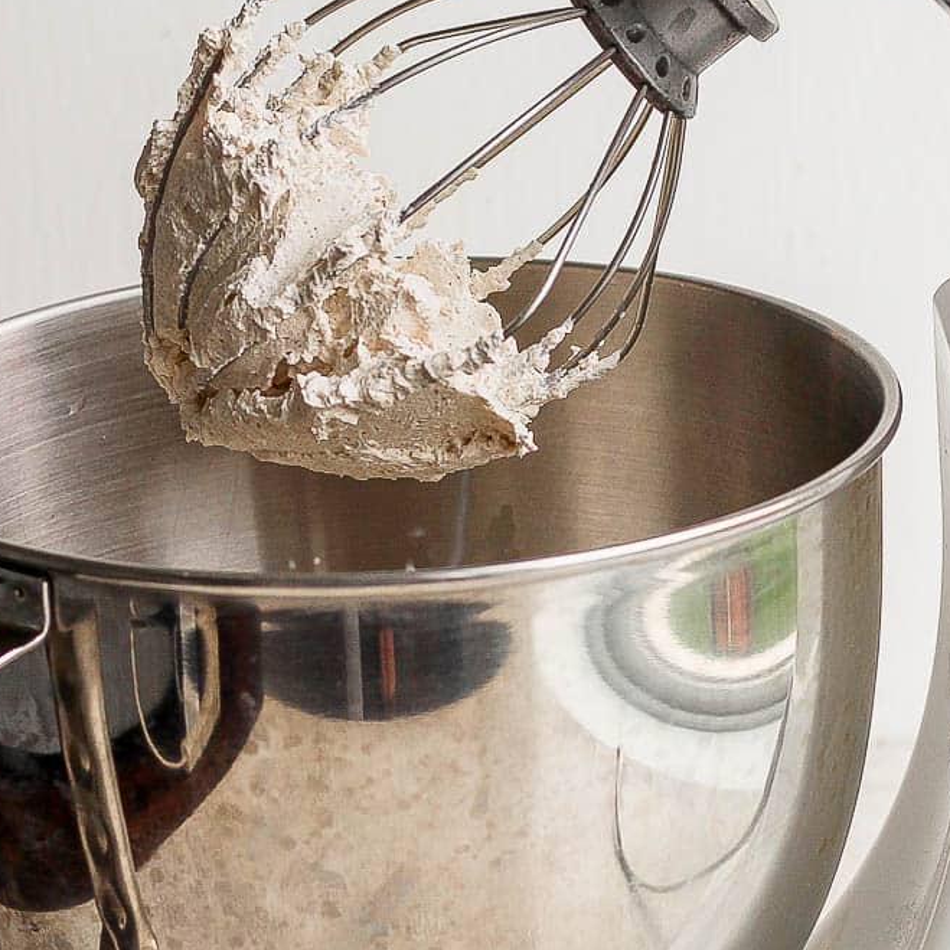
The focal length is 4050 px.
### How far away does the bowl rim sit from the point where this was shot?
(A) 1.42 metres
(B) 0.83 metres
B

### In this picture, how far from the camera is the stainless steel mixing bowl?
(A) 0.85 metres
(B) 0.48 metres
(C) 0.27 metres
A

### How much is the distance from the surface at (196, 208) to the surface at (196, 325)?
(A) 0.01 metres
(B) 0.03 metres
B

